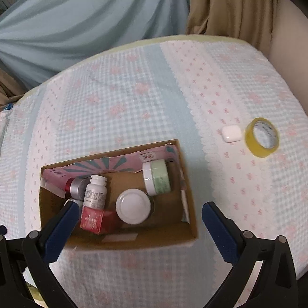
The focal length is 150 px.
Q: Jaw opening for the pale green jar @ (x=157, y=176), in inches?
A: 1.8 inches.
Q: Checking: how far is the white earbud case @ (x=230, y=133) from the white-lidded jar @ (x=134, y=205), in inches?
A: 10.8 inches.
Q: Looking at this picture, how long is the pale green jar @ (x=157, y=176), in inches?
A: 2.6 inches.
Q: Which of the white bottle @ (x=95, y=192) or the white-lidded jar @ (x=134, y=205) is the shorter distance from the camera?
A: The white-lidded jar.
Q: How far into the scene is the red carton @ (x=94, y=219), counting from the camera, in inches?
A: 9.0 inches.
